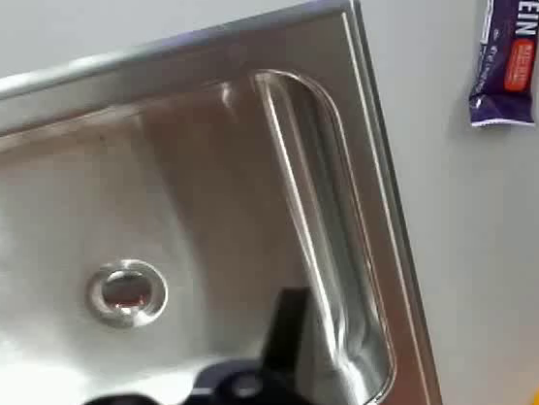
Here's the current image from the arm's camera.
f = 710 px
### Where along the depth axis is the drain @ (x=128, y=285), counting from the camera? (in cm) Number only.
59.9

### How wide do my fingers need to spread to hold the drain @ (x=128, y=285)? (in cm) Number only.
6.3

